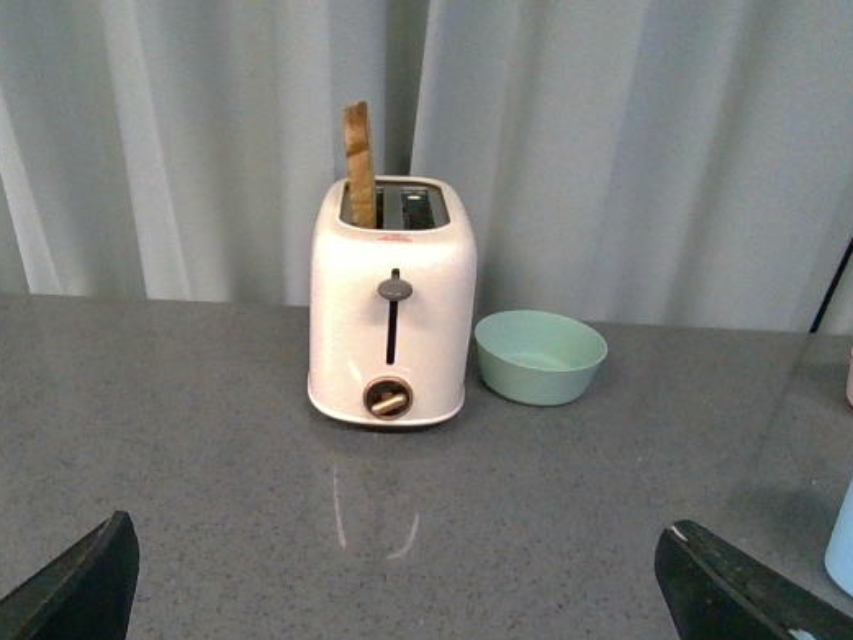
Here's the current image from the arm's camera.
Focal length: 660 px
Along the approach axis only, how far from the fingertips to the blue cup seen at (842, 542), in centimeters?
The blue cup seen at (842, 542) is 23.2 cm ahead.
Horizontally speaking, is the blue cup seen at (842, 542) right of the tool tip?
Yes.
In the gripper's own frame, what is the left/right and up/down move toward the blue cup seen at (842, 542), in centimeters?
The sideways and vertical offset from the gripper's axis to the blue cup seen at (842, 542) is 31.3 cm to the right and 21.2 cm down.
